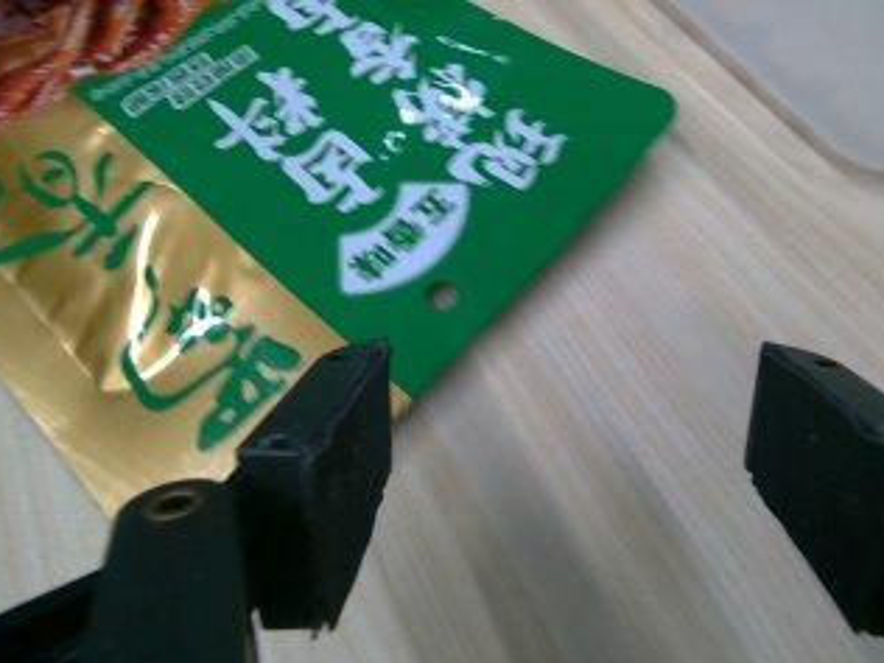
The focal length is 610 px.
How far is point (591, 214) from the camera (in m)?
0.155
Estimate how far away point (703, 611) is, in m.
0.122
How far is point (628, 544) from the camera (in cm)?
12.7
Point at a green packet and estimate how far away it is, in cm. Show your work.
Pixel: (278, 197)
Endpoints: (2, 378), (577, 58)
Apparent size = √((577 − 2)² + (378 − 58)²) = 658 px
Real size ≈ 16.6 cm
Distance from the camera = focal length × real size / apparent size = 610 × 16.6 / 658 = 15.4 cm
